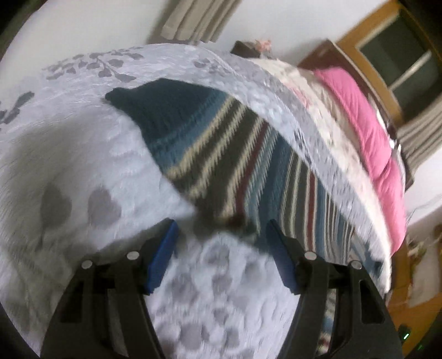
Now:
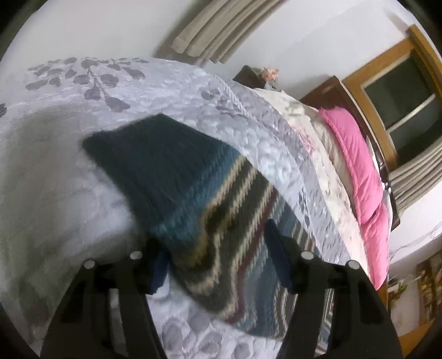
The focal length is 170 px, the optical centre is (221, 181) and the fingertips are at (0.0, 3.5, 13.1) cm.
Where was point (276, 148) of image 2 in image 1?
[265, 95]
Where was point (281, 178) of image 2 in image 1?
[272, 116]
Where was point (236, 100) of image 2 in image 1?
[226, 65]
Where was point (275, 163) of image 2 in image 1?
[265, 105]
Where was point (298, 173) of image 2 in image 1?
[290, 115]
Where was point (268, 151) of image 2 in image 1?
[257, 96]
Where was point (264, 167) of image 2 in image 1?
[254, 106]
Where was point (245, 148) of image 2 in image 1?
[235, 93]
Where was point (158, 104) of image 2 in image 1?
[158, 74]
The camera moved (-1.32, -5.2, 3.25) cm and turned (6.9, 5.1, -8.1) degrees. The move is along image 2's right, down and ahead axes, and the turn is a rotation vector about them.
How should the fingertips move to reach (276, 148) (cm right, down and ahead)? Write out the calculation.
Same point in image 1: (265, 95)
Lens distortion: too large to triangulate
Estimated depth ≈ 23.3 cm
Right of the camera ≈ 7.8 cm
Down from the camera ≈ -4.7 cm
Offset = (right, down, depth) - fingertips = (7.8, -4.7, 23.3) - (0.0, 3.5, 13.1) = (7.8, -8.2, 10.2) cm
If I closed now, would that point be between the fingertips? no
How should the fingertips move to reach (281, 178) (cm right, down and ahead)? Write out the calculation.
Same point in image 1: (272, 116)
Lens distortion: too large to triangulate
Estimated depth ≈ 21.5 cm
Right of the camera ≈ 7.9 cm
Down from the camera ≈ -0.4 cm
Offset = (right, down, depth) - fingertips = (7.9, -0.4, 21.5) - (0.0, 3.5, 13.1) = (7.9, -3.9, 8.4) cm
If I closed now, would that point be between the fingertips? no
